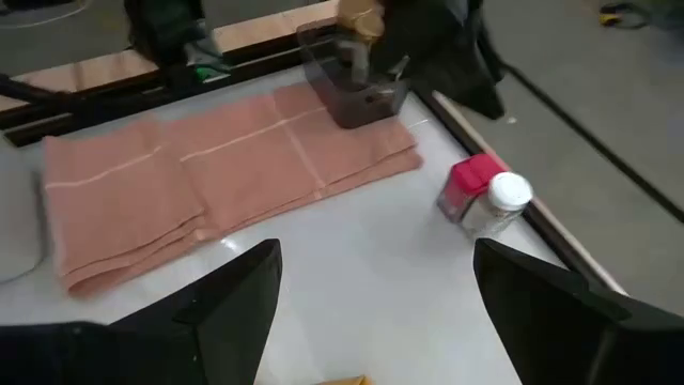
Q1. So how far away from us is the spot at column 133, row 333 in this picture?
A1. 44 millimeters

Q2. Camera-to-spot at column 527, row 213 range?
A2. 488 millimeters

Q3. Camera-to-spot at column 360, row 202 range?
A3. 502 millimeters

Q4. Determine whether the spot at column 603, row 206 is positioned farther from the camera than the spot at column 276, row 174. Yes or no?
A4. Yes

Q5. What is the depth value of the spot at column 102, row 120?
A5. 562 millimeters

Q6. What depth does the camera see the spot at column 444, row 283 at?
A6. 440 millimeters

